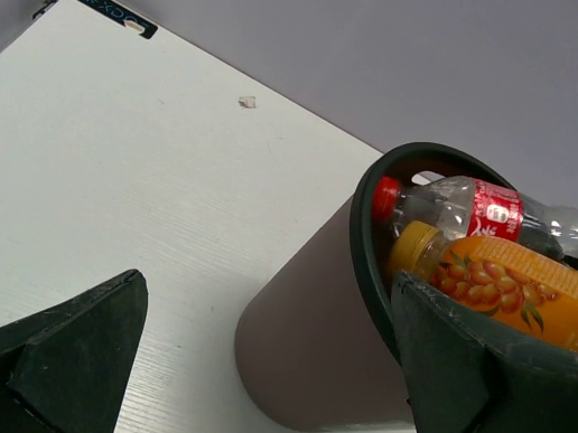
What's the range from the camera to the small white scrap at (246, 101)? approx. 62.0 cm
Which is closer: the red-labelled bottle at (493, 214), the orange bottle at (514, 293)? the orange bottle
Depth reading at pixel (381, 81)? approx. 61.1 cm
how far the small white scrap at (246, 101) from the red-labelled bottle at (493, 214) approx. 42.8 cm
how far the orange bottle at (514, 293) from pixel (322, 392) approx. 15.8 cm
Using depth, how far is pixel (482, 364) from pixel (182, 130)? approx. 50.9 cm
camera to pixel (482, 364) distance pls approx. 8.1 cm
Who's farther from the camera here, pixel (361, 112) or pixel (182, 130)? pixel (361, 112)
